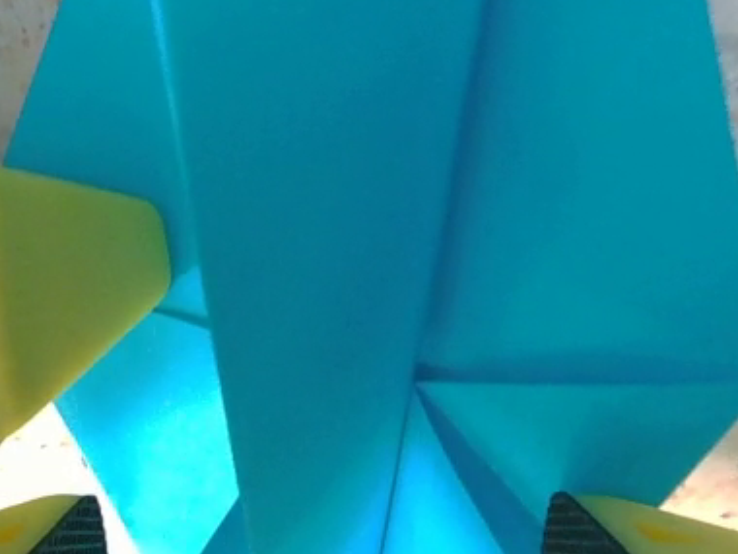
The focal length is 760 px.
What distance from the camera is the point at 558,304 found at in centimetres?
10.7

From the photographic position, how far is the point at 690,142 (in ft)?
0.33

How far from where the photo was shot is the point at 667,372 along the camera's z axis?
10.6cm

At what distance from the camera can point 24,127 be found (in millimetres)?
125

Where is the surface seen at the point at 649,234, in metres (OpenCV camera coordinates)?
(0.037, -0.006, 0.103)

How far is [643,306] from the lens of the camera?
0.343 ft

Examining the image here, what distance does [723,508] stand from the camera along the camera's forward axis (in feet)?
0.37

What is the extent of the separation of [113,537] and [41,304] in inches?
2.69

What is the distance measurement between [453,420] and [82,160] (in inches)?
2.85

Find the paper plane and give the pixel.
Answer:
(408,166)

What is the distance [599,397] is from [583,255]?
2.0cm

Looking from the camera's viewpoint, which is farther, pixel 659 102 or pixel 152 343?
pixel 152 343

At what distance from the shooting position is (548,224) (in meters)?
0.10

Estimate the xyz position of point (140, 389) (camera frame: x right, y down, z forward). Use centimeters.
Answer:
(-3.9, 1.9, 12.8)

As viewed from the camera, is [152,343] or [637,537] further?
[152,343]

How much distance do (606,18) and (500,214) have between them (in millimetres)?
28

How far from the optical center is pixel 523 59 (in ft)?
0.33

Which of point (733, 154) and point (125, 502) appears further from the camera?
point (125, 502)
